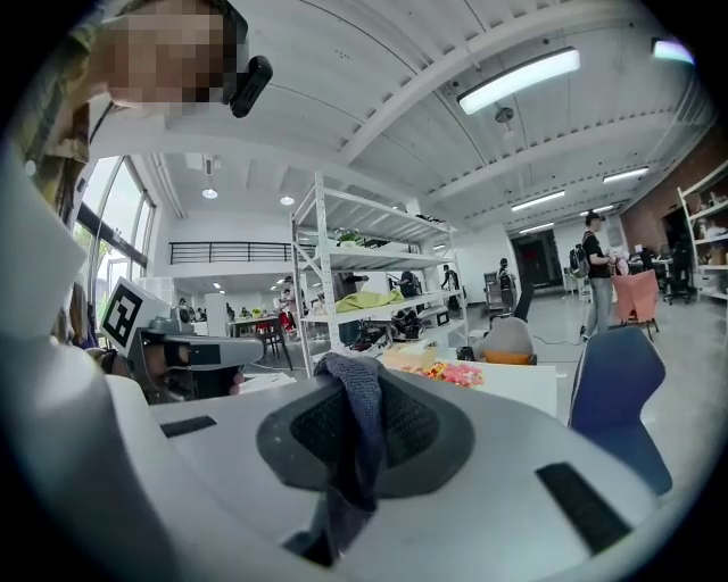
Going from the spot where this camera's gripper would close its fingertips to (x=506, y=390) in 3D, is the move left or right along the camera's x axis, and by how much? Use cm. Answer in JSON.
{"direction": "right", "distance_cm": 42.9}

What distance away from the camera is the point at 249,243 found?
5851mm

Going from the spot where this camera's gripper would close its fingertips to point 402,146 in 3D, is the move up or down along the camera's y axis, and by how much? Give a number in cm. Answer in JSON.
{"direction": "up", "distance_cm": 185.6}

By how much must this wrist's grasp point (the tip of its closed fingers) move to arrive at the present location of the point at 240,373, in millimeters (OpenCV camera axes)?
(-152, 55, 61)

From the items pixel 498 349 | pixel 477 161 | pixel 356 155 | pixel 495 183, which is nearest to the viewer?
pixel 498 349

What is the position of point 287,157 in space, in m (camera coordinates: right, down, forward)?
(-0.882, -1.361, 1.477)

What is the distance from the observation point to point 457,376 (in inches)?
11.21

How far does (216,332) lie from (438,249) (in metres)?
6.46

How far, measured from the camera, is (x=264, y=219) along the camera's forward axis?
6210 millimetres

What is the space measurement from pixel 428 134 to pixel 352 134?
0.93 m

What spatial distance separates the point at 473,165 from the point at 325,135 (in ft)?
7.51

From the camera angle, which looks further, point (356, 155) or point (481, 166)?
point (481, 166)

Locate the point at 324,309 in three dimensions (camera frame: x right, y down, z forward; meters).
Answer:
(-0.357, 0.196, 1.323)

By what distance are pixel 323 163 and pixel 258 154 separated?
2.334 feet

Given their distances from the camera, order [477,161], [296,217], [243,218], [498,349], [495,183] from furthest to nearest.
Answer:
[243,218]
[495,183]
[477,161]
[296,217]
[498,349]

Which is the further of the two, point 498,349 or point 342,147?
point 342,147

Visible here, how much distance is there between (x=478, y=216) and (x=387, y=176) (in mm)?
3342

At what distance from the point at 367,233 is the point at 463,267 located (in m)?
4.82

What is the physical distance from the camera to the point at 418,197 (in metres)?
2.84

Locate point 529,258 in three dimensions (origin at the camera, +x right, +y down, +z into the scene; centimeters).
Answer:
(566.6, -94.0, 477.4)

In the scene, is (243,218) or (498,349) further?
(243,218)

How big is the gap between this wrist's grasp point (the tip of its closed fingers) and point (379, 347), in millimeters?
1264

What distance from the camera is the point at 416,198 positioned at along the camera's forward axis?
9.199 ft

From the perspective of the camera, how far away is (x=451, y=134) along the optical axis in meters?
1.63

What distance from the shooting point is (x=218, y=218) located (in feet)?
16.65

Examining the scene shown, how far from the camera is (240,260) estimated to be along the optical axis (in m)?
5.75

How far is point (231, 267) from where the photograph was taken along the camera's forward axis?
5523 mm
